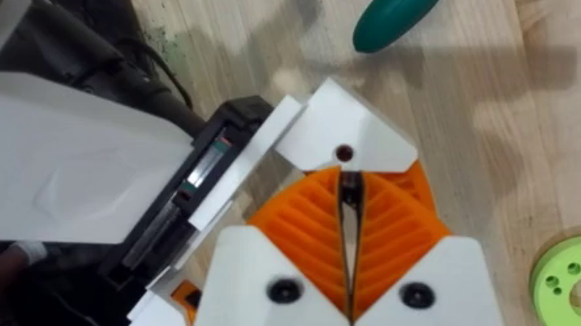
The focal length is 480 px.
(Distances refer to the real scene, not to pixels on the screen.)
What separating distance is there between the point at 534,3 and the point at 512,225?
171 millimetres

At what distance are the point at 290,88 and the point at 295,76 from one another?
1.0cm

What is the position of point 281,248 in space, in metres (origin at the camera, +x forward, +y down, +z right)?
(0.135, 0.024, -0.002)

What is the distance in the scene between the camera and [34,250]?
1.485m

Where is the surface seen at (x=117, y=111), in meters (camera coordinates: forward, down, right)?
(0.186, -0.019, -0.064)

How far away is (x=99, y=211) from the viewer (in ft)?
0.642

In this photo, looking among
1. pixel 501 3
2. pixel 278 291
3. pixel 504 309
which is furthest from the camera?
pixel 504 309

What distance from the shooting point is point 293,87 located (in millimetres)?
390

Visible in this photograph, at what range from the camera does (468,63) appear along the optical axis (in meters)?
0.353

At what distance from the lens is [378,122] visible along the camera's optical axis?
0.206 meters

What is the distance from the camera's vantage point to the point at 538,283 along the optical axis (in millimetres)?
360

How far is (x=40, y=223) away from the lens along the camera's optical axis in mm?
180

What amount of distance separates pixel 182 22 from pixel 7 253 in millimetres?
1291

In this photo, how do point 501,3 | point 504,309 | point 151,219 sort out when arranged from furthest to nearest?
point 504,309 > point 501,3 > point 151,219

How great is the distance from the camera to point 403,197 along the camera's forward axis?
0.153 meters

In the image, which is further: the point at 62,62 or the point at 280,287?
the point at 62,62

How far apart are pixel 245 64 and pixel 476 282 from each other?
315 mm

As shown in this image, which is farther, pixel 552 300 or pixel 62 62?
pixel 552 300

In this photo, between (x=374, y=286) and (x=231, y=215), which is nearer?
(x=374, y=286)

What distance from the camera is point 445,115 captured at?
365 millimetres

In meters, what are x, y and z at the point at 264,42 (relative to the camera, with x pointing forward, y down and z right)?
(0.389, -0.097, -0.020)

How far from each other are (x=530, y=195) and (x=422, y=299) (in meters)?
0.296
